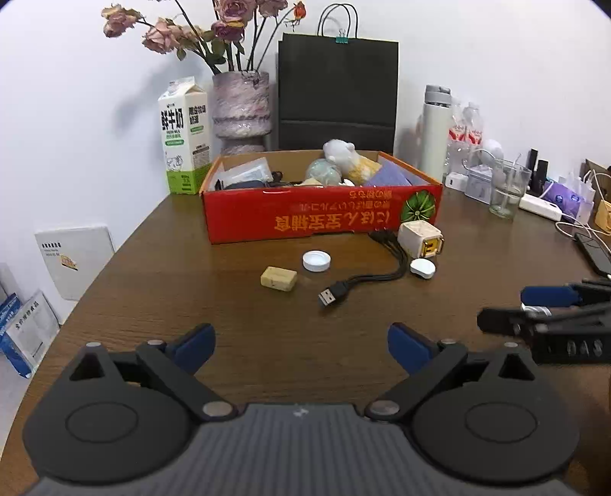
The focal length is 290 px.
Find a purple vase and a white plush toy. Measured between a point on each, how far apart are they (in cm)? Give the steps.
Purple vase: pixel (240, 104), depth ≈ 50.5 cm
White plush toy: pixel (357, 168), depth ≈ 49.4 cm
Difference in the image plane ≈ 26.6 cm
Depth difference = 50.5 - 49.4 = 1.1 cm
Distance = sqrt(difference in the image plane^2 + depth difference^2) = sqrt(26.6^2 + 1.1^2) = 26.6 cm
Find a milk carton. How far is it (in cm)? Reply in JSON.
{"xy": [183, 104], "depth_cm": 42.3}
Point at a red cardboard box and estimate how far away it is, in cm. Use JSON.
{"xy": [304, 210], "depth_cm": 34.2}
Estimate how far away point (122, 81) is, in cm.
54.2
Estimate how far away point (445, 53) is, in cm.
53.7
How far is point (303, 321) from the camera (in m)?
0.239
